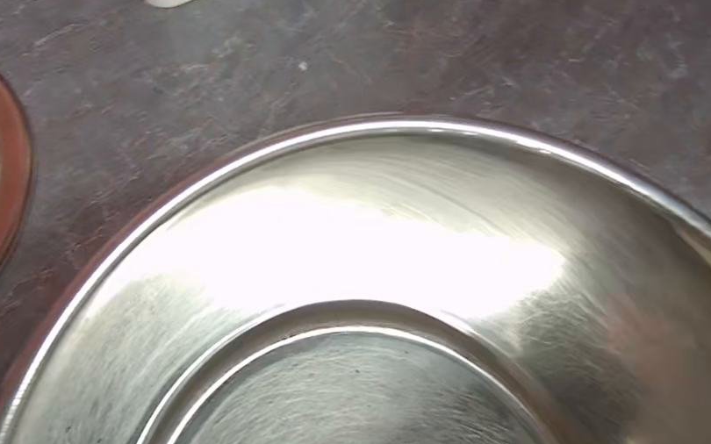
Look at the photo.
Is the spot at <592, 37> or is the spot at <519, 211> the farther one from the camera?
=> Probably the spot at <592, 37>.
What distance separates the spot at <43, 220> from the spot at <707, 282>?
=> Estimated: 34.9 centimeters.
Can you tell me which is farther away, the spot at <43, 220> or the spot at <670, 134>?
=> My answer is the spot at <670, 134>.
